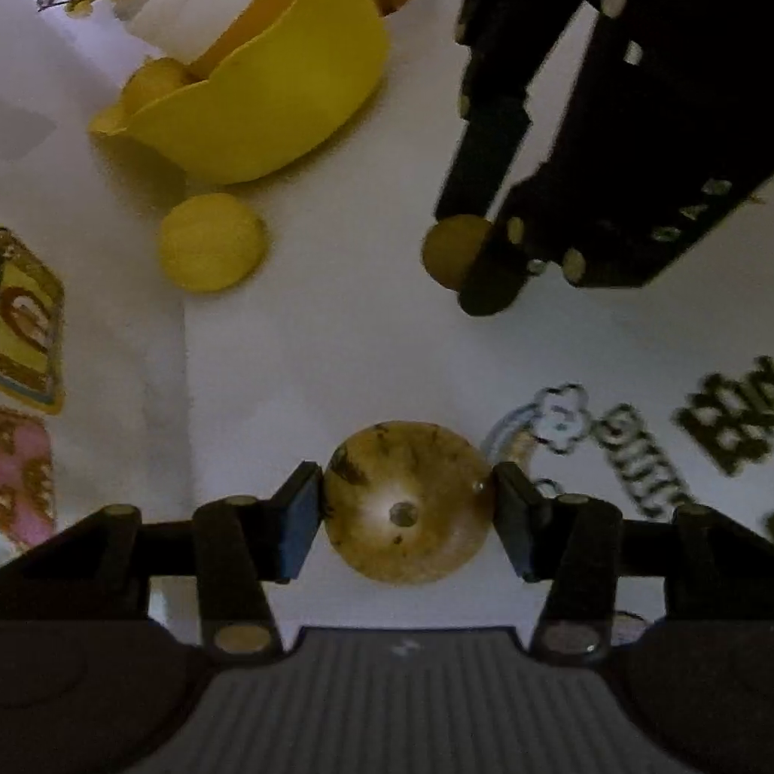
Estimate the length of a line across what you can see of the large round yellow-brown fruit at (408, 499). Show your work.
Real size ≈ 4.4 cm
Edge pixels: (408, 422), (408, 583)
Size in pixels = 583 - 422 = 161 px
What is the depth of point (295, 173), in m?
0.340
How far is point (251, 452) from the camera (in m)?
0.230
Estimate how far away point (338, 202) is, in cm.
30.0
